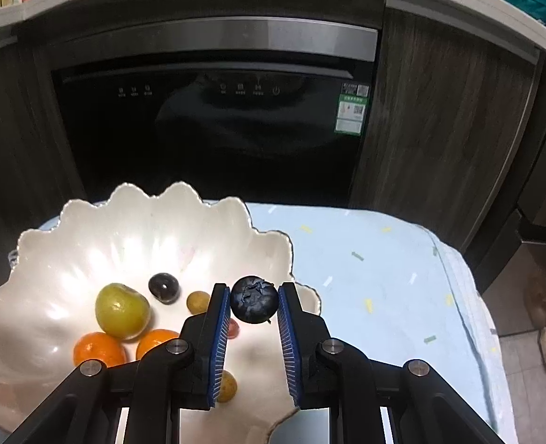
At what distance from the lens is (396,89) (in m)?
0.381

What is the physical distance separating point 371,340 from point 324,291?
0.068 metres

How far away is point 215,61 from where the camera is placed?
38.3 centimetres

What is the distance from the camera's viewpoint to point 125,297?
197mm

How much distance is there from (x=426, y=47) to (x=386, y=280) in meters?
0.339

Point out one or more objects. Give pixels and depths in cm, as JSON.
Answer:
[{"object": "black dishwasher door", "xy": [212, 125], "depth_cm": 45.6}, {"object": "mandarin", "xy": [99, 350], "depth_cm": 17.0}, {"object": "green fruit", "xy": [121, 310], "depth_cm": 19.2}, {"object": "dark grape", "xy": [163, 288], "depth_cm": 23.7}, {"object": "light blue cloth", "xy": [380, 275], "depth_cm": 28.8}, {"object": "white scalloped bowl", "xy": [52, 247], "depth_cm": 22.5}]

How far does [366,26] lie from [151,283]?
1.378 feet

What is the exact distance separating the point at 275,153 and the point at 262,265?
0.286 m

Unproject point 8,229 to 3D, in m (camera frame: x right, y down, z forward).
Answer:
(-0.508, 0.018, 0.381)

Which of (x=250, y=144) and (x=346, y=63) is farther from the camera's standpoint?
(x=250, y=144)

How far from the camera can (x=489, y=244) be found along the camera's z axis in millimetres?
500

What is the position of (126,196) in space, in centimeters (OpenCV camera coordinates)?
(-15.2, -2.6, 27.1)

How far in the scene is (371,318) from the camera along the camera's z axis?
0.252m

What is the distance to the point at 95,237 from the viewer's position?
0.838 ft

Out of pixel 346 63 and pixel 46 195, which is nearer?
pixel 346 63

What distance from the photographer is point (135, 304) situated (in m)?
0.200

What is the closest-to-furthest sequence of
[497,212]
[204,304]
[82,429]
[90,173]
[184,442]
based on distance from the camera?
[82,429] < [184,442] < [204,304] < [497,212] < [90,173]

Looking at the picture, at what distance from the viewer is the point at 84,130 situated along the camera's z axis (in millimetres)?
471
